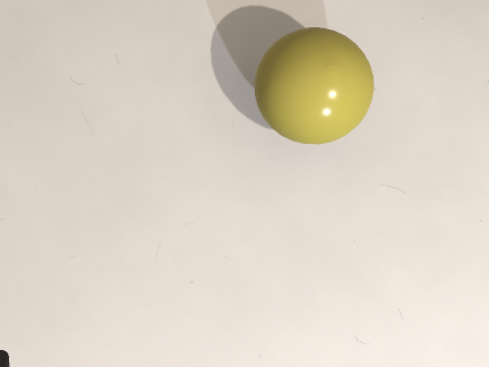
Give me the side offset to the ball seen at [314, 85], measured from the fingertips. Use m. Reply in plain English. Lining my fingers up with the ball seen at [314, 85] takes a sideways move of 0.063 m right.
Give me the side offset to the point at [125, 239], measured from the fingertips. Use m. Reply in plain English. Lining my fingers up with the point at [125, 239] takes a sideways move of 0.023 m left.
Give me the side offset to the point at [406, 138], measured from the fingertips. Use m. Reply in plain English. Lining my fingers up with the point at [406, 138] takes a sideways move of 0.123 m right.
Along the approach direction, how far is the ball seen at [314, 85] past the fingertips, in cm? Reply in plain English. The axial distance from the jaws to the ball seen at [314, 85] is 24.3 cm.
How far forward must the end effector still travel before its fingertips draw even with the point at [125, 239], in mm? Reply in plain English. The approach depth from the fingertips to the point at [125, 239] is about 254 mm.
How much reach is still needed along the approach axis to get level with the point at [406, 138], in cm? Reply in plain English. Counting only the direction the gripper points, the point at [406, 138] is ahead of the jaw tips by 28.9 cm.
